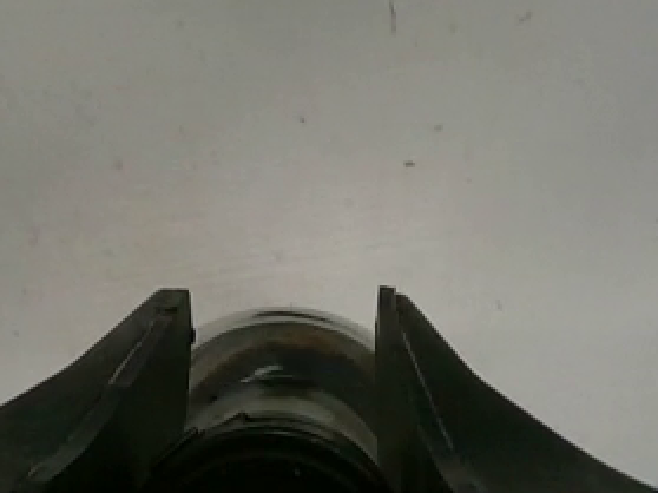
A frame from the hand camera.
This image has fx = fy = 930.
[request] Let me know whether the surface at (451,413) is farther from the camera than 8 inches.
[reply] no
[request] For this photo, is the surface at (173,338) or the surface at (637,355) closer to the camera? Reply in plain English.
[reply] Of the surface at (173,338) and the surface at (637,355), the camera is closer to the surface at (173,338).
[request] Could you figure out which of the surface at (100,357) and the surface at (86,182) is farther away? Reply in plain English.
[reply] Comparing how far the surface at (100,357) and the surface at (86,182) are from the camera, the farther is the surface at (86,182).
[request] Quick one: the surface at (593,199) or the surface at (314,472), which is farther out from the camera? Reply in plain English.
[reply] Ranking the surface at (314,472) and the surface at (593,199) by depth, the farther comes out as the surface at (593,199).
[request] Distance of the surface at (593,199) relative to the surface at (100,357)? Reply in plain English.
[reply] The straight-line distance between the surface at (100,357) and the surface at (593,199) is 13.6 inches.
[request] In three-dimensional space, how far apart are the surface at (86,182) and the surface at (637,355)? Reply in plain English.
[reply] The distance of the surface at (86,182) from the surface at (637,355) is about 10.1 inches.
